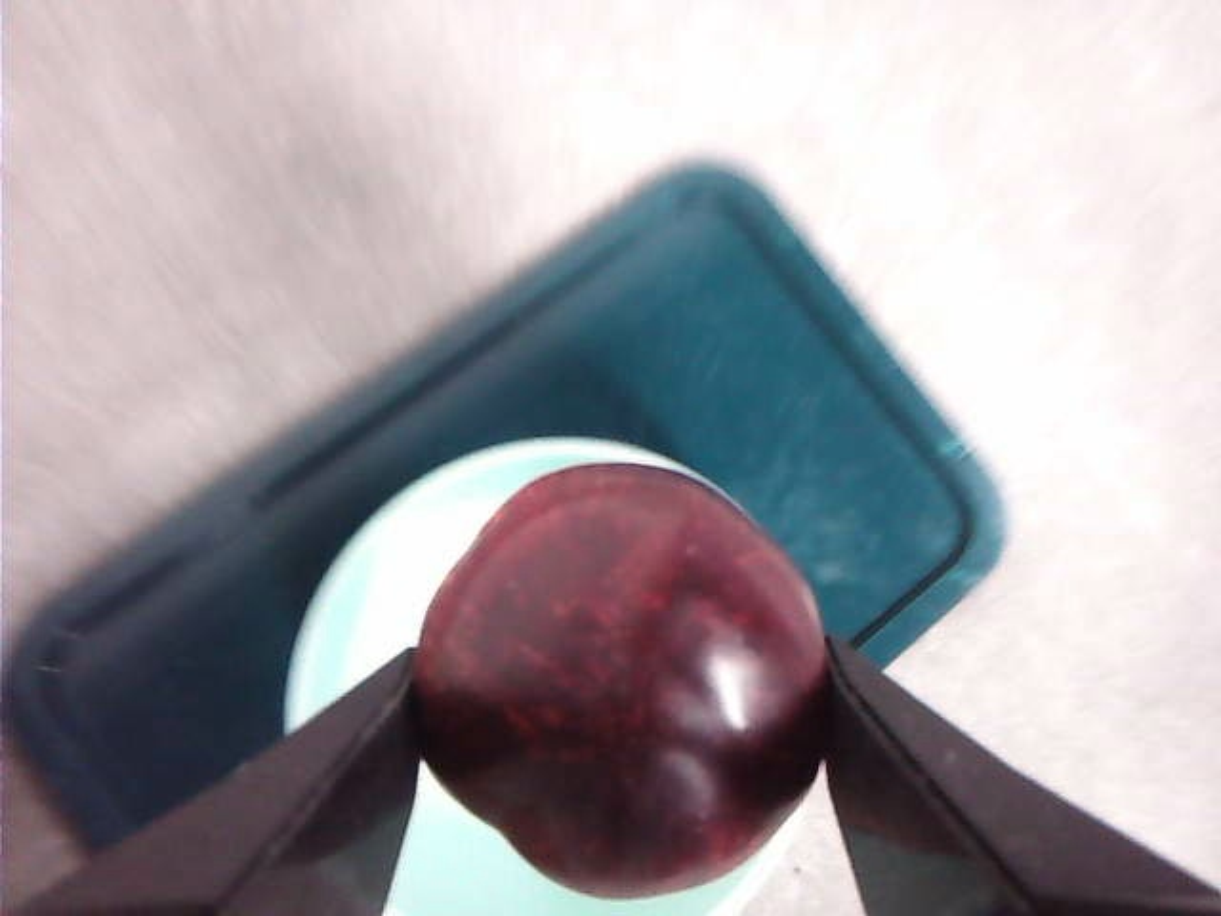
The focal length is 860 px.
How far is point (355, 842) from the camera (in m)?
0.094
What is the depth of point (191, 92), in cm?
27.1
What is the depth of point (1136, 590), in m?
0.286
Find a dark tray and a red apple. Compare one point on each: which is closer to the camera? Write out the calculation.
Dark tray: at (683, 333), depth ≈ 27.9 cm
Red apple: at (620, 659), depth ≈ 9.9 cm
Compare the depths: 9.9 < 27.9
Closer: red apple
